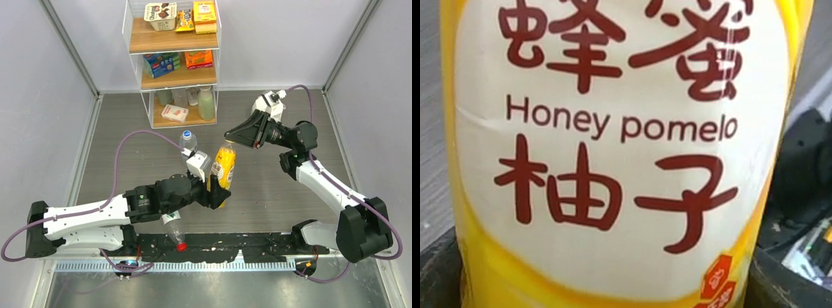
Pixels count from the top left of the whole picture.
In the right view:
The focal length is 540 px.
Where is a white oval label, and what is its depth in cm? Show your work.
Location: (623, 103)
Edge pixels: (456, 79), (781, 124)
Span in pixels = √((781 - 456)² + (124 - 79)²) = 328 px
Actual span ≈ 4.7 cm
Distance from the camera = focal length × actual span / span in pixels = 540 × 4.7 / 328 = 7.7 cm
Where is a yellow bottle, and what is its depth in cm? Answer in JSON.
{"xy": [630, 185], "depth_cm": 7.4}
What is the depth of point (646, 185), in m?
0.07
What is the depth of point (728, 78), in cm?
6.9
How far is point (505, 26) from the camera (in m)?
0.07
